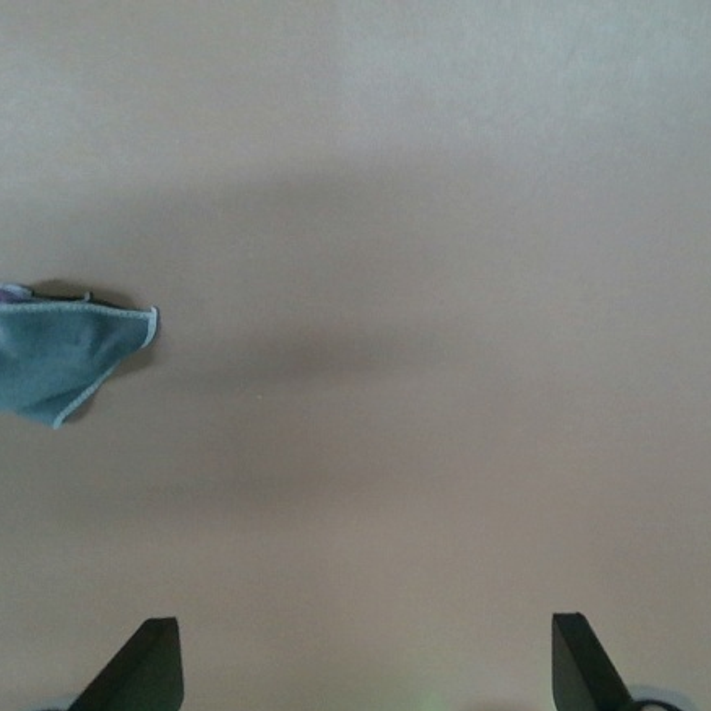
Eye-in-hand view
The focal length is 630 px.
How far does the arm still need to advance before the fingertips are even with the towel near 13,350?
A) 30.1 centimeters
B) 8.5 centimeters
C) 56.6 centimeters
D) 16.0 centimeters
A) 30.1 centimeters
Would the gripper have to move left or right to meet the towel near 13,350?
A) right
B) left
B) left
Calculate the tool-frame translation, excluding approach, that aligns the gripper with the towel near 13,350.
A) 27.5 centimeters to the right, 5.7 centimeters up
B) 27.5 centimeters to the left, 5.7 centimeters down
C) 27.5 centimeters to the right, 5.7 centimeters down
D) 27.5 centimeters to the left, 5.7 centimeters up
D) 27.5 centimeters to the left, 5.7 centimeters up
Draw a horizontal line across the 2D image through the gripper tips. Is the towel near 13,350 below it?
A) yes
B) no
B) no
